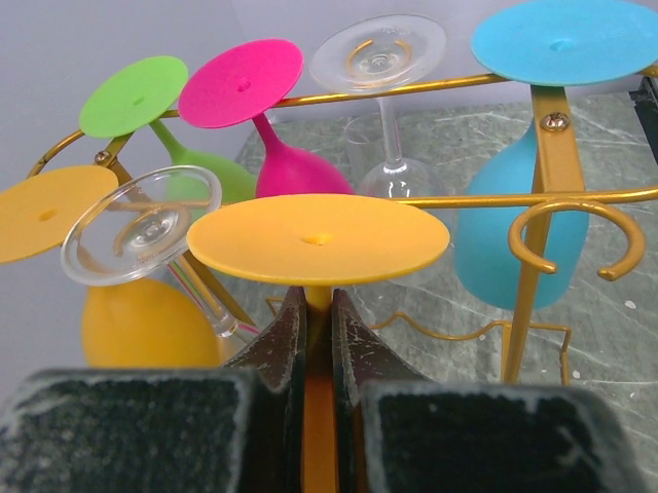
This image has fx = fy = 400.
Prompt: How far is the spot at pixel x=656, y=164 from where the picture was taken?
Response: Maybe 54.6 cm.

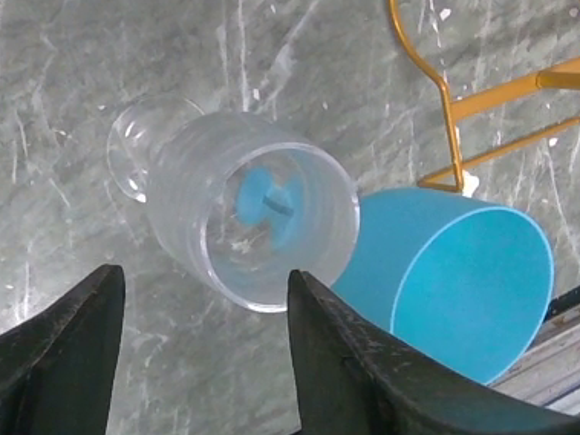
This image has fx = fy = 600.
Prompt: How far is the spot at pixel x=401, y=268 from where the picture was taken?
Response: Maybe 24.6 cm.

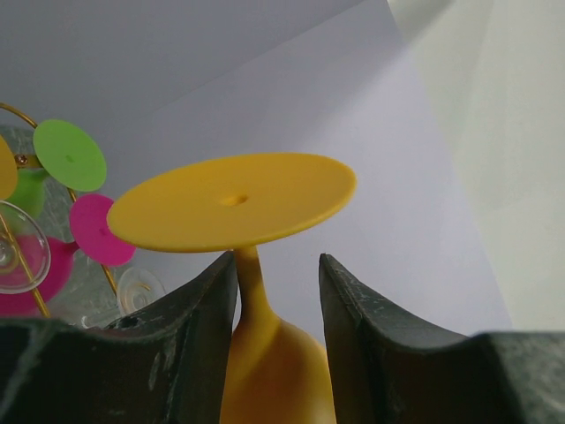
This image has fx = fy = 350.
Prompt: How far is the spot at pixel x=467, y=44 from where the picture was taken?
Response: Maybe 89.2 cm.

